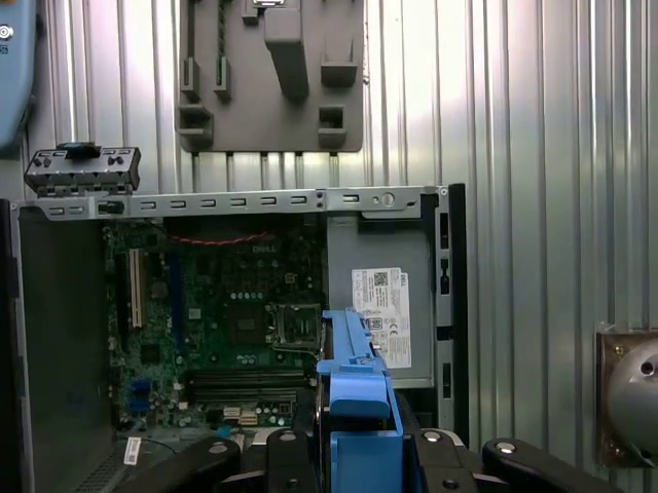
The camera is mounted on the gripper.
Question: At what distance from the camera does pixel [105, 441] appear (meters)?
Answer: 0.442

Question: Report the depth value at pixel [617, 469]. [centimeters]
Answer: 47.6

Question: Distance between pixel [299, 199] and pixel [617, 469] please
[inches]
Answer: 19.8

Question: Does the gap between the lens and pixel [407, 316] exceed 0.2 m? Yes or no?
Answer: Yes.

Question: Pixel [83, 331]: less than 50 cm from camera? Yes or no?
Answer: Yes.

